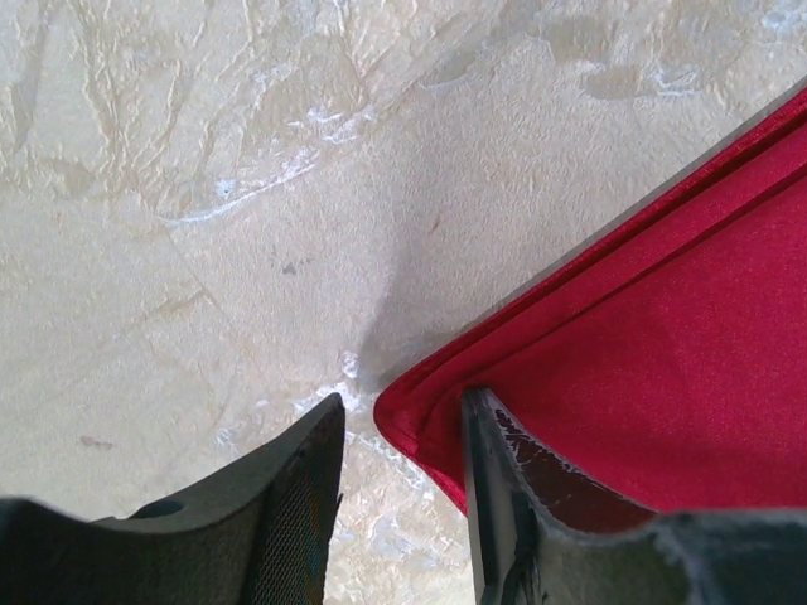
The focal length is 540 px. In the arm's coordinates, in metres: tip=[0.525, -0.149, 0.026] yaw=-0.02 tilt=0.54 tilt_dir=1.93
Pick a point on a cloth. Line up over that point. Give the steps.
Cloth: at (726, 362)
Where the gripper would land: (416, 389)
Offset right in the picture ~ 0.080 m
Offset up in the picture ~ 0.017 m
Picture right, in the arm's axes = (cos(yaw), sin(yaw)) = (cos(-0.02), sin(-0.02)) = (1.000, -0.020)
Picture up, in the arm's axes = (-sin(yaw), cos(yaw)) = (0.020, 1.000)
Move = offset right * picture right + offset up * picture up = 0.080 * (1.000, -0.020) + 0.017 * (0.020, 1.000) = (0.080, 0.015) m
Target = tip + move = (0.525, -0.149) + (0.080, 0.015) = (0.605, -0.134) m
Length of the move = sqrt(0.080**2 + 0.015**2) = 0.081 m
Lined up before the move (within 0.02 m)? 0.081 >= 0.02, so no
